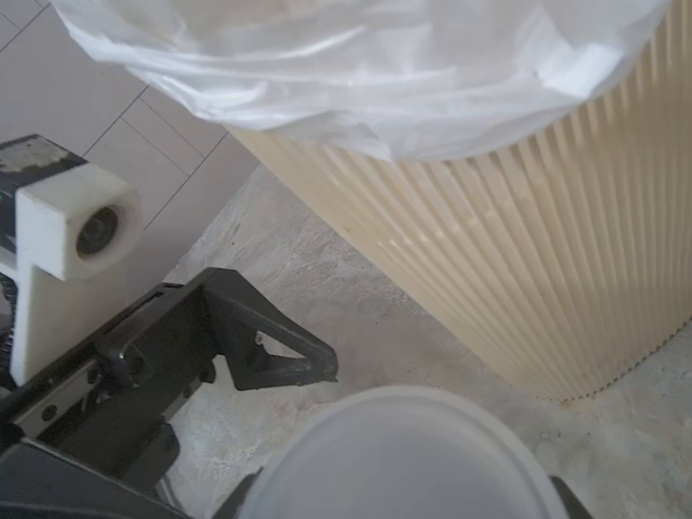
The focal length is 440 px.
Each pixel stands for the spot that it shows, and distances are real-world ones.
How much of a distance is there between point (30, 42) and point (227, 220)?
1.026 feet

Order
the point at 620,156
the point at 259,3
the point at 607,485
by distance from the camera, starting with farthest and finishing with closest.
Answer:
the point at 607,485
the point at 620,156
the point at 259,3

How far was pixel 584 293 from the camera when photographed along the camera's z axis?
6.80 inches

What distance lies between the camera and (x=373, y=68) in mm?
79

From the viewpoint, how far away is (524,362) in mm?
226

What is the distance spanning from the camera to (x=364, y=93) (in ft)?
0.274

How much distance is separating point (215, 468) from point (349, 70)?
0.435 m

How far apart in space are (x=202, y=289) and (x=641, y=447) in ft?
0.857

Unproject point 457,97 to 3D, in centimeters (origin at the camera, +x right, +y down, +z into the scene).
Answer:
(2.1, -2.8, 7.8)

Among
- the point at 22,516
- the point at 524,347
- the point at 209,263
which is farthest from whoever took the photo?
the point at 209,263

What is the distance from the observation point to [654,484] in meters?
0.225

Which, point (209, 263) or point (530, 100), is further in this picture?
point (209, 263)

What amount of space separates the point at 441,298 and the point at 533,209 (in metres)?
0.064

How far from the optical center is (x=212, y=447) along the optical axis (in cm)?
45.7

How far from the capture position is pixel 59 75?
0.631 metres

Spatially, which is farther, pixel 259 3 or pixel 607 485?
pixel 607 485

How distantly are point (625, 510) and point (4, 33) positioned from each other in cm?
78.2

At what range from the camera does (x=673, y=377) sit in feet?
0.793

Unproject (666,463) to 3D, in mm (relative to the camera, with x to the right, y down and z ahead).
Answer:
(179, 106, 226)

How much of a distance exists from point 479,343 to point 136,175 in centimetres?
64.5

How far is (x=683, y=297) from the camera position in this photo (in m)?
0.219

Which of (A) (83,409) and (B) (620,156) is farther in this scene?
(A) (83,409)

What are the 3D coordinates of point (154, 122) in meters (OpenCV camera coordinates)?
(-0.281, -0.194, 0.698)
